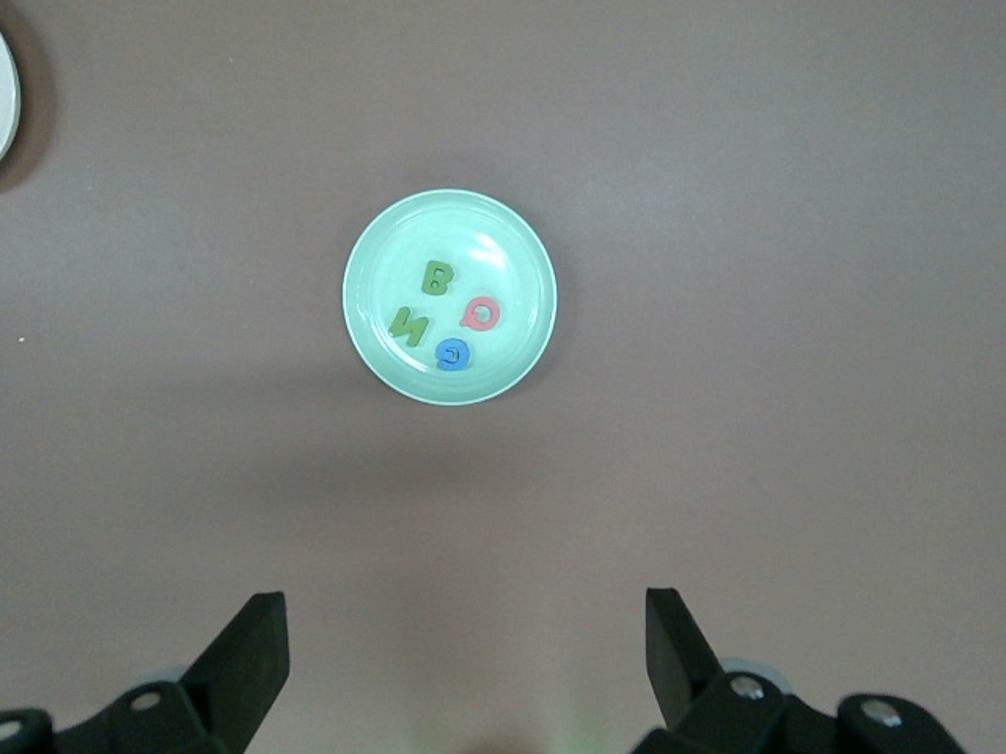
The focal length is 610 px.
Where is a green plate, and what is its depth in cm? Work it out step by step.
Position in the image: (448, 286)
Edge pixels: (449, 190), (449, 404)
Span in pixels = 404 − 190 = 214 px
Physical span ≈ 19.8 cm
Depth = focal length × physical span ÷ span in pixels = 610 × 19.8 ÷ 214 = 56.4 cm
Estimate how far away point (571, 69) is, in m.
0.547
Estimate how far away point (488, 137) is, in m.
0.559
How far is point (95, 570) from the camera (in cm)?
64.9
